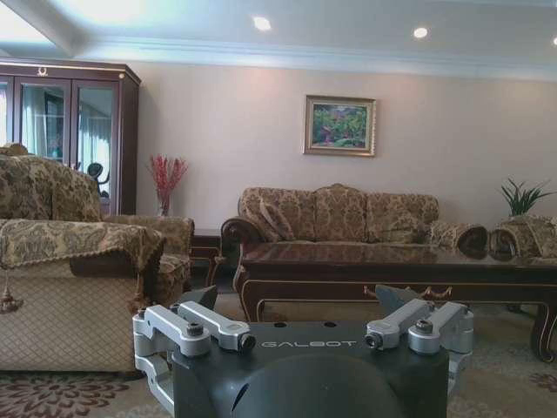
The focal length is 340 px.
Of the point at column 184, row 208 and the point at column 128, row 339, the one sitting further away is the point at column 184, row 208.
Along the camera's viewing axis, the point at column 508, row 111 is 12 feet out.
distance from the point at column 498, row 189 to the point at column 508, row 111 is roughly 3 feet
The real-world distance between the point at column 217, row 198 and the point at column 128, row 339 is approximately 8 feet.
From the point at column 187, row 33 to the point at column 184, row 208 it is 6 feet.
